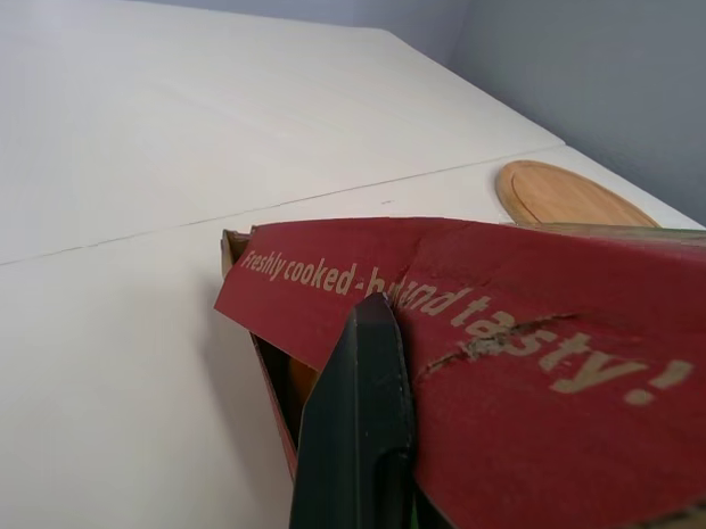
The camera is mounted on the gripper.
In this photo, of the red lid located at (536, 333) and pixel (445, 244), the one closer to the camera is the red lid located at (536, 333).
Ranking pixel (585, 246) and pixel (90, 302) by depth, the farther comes out as pixel (90, 302).
Comparing pixel (204, 420) and pixel (336, 296), the smaller distance from the camera belongs to pixel (336, 296).
Pixel (42, 403) lies at roughly 17 centimetres from the camera.
The depth of pixel (255, 485) is 17 centimetres.
A straight line from the red lid located at (536, 333) to pixel (445, 244) would be 3 centimetres long.
The Euclidean distance from pixel (204, 420) to pixel (336, 296) measures 10 centimetres.
Pixel (90, 302) and pixel (42, 403) sit about 5 centimetres from each other.
